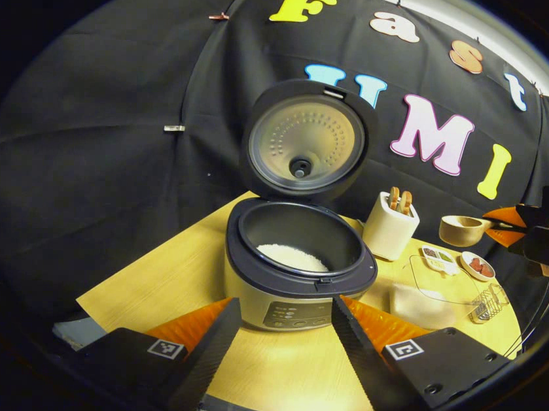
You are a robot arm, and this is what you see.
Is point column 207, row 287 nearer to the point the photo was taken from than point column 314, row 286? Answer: No
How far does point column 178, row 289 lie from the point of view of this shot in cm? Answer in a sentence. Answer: The camera is 32.8 centimeters from point column 178, row 289.
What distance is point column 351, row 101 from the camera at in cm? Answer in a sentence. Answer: The depth is 27.2 centimeters.
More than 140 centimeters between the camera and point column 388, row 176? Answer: No
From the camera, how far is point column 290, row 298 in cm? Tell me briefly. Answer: Estimated at 21.8 centimeters.
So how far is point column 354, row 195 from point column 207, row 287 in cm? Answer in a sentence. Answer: They're about 67.3 centimeters apart.
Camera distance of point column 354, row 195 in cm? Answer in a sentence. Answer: It's 80.1 centimeters away.
